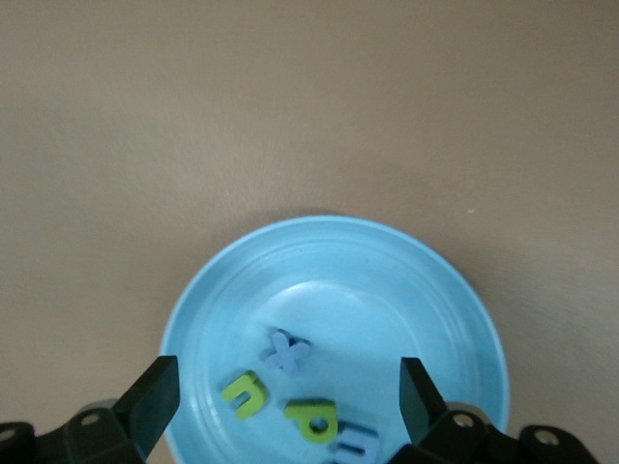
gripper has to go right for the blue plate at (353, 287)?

Yes.

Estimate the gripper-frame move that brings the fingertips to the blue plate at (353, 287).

35 mm right, 25 mm up, 69 mm forward.

